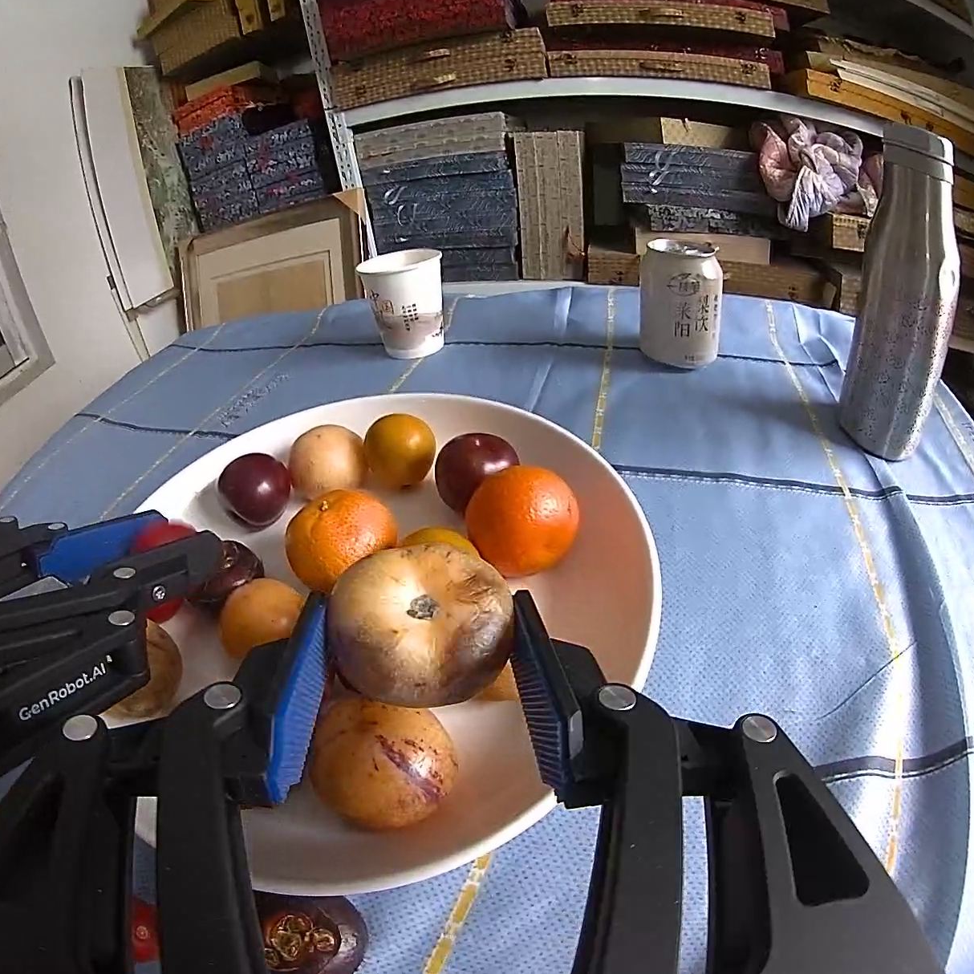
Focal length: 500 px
### Suppose the dark wrinkled fruit at (238,567) is centered in the frame; which way should the camera turn to center the paper cup at (403,281) instead, right or left?
A) left B) right
B) right

### If the gripper always grabs whichever remaining object is closest to the camera, would it grab the dark wrinkled fruit at (238,567) earlier than the paper cup at (403,281)?
A) no B) yes
B) yes

### To grab the paper cup at (403,281) from the side while staying clear of the dark wrinkled fruit at (238,567), approach from its left or right side, camera's view?
A) right B) left
A) right

### In normalised coordinates running from -1 at the left edge to +1 at the right edge, is the dark purple fruit at (256,480)'s horizontal coordinate negative or positive?
A) positive B) negative
B) negative

